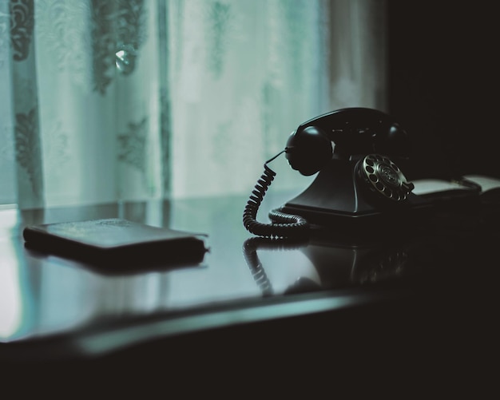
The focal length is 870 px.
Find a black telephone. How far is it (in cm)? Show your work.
Location: (342, 176)
Edges: (243, 219), (409, 147)
Size in the image = sqrt((409 - 243)**2 + (219 - 147)**2) = 181 px
Real size ~ 28.9 cm
Distance from the camera = focal length * real size / size in the image = 870 * 28.9 / 181 = 138.9 cm
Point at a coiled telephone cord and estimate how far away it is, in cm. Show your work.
Location: (275, 215)
Edges: (256, 183), (284, 237)
Size in the image = sqrt((284 - 256)**2 + (237 - 183)**2) = 61 px
Real size ~ 9.4 cm
Distance from the camera = focal length * real size / size in the image = 870 * 9.4 / 61 = 134.1 cm
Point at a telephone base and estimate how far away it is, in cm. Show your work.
Location: (353, 203)
Edges: (289, 200), (428, 215)
Size in the image = sqrt((428 - 289)**2 + (215 - 200)**2) = 140 px
Real size ~ 22.1 cm
Distance from the camera = focal length * real size / size in the image = 870 * 22.1 / 140 = 137.3 cm
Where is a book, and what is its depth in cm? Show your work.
Location: (117, 243)
Edges: (24, 237), (206, 248)
Size in the image = sqrt((206 - 24)**2 + (248 - 237)**2) = 182 px
Real size ~ 24.3 cm
Distance from the camera = focal length * real size / size in the image = 870 * 24.3 / 182 = 116.2 cm
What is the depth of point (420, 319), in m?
1.067
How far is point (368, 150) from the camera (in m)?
1.460
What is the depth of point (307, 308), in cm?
98.0
